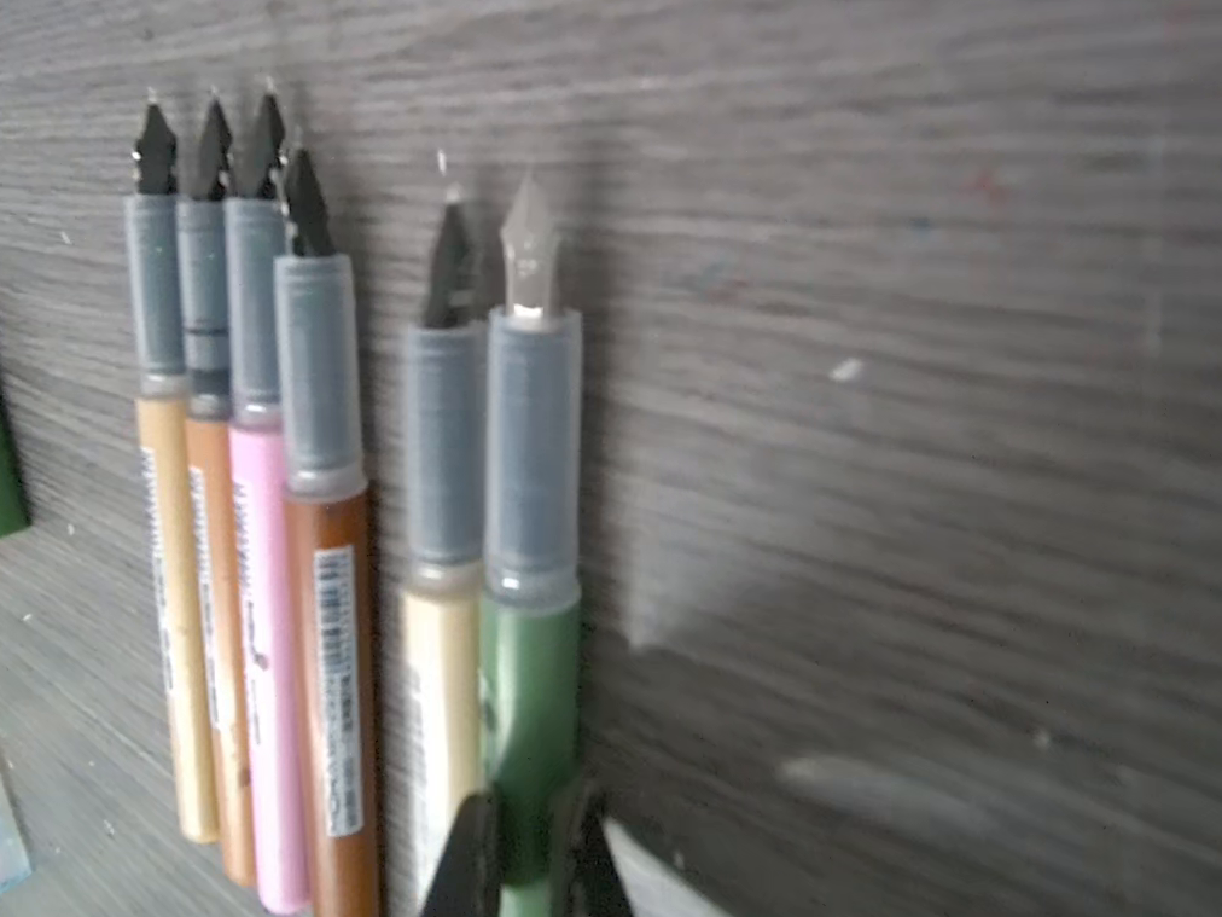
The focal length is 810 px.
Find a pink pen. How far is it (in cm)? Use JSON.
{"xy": [256, 218], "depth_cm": 10.9}
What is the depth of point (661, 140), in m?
0.082
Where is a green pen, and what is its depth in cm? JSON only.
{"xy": [529, 328], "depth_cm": 8.7}
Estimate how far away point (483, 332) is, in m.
0.094
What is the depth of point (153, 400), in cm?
13.2
